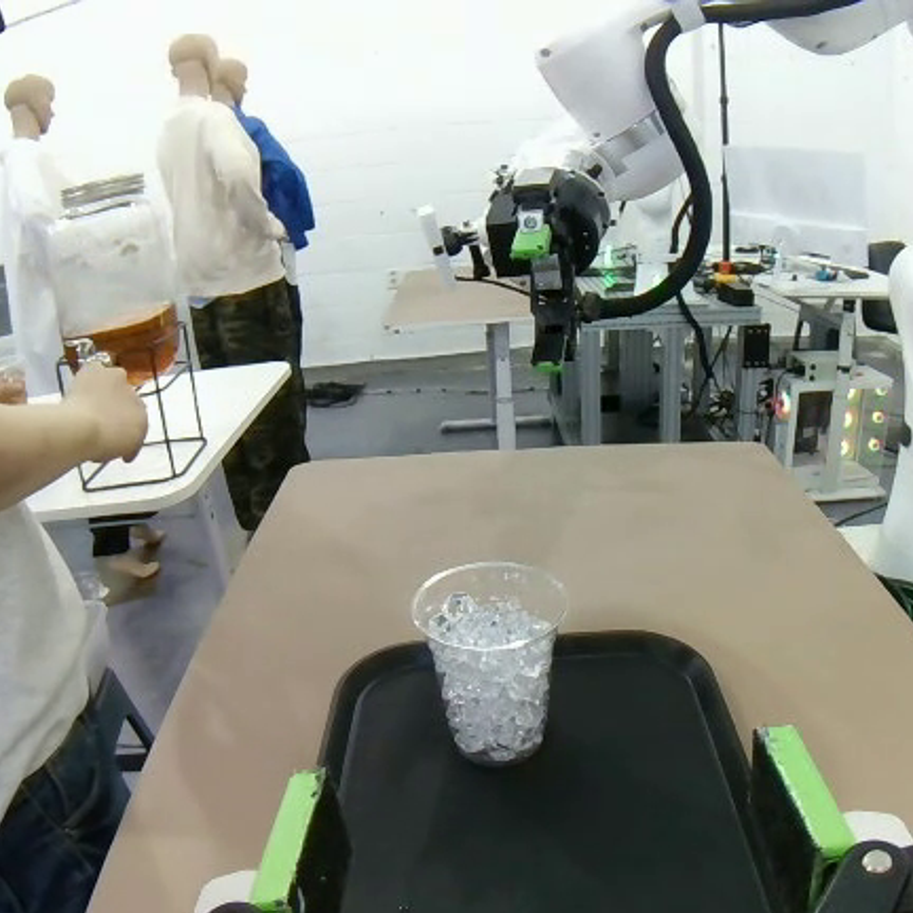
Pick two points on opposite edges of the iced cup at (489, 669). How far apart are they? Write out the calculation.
True size ~ 12.6 cm
Opposite edges: (489, 563), (489, 764)
Apparent size = 764 - 563 = 201 px
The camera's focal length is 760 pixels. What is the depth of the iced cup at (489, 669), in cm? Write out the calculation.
Depth = focal length * true size / apparent size = 760 * 12.6 / 201 = 47.6 cm
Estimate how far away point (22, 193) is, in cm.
163.1
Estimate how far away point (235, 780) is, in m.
0.451
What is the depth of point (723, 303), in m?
2.385
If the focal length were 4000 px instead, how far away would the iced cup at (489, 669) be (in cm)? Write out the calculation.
Depth = focal length * true size / apparent size = 4000 * 12.6 / 201 = 250.7 cm
